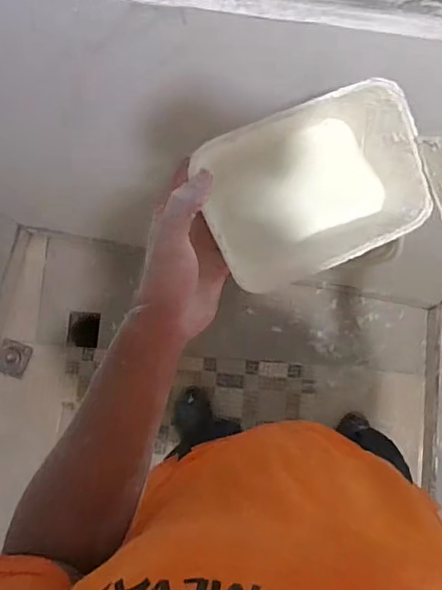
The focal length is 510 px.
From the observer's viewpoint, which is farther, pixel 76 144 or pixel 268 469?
pixel 76 144

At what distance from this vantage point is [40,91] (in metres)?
1.45

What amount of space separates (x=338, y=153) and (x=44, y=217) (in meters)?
1.31

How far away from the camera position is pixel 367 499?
403mm

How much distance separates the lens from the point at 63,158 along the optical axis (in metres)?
1.56

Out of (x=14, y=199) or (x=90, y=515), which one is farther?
(x=14, y=199)

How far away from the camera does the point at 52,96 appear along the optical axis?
147.7cm

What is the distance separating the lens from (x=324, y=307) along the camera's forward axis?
4.881ft

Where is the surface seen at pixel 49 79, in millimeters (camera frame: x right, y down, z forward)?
(-487, -614, 1460)

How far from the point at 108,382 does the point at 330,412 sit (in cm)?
118.8

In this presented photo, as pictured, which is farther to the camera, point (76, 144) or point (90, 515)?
point (76, 144)

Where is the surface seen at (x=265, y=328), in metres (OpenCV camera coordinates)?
(0.131, 0.101, 1.506)

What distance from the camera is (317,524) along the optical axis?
0.34 meters

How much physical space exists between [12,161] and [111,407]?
49.26 inches

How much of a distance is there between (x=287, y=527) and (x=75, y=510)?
185mm

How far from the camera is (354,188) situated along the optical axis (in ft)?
1.47

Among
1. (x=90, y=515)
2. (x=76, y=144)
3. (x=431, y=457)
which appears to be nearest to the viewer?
(x=90, y=515)

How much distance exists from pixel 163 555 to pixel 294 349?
124.1 centimetres

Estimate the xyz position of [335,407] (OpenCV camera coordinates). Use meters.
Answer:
(0.333, 0.329, 1.482)

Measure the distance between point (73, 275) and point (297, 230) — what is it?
134.7cm

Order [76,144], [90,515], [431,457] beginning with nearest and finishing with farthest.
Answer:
1. [90,515]
2. [431,457]
3. [76,144]

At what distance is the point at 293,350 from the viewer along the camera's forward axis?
4.937ft

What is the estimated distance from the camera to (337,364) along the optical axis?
149.0 centimetres
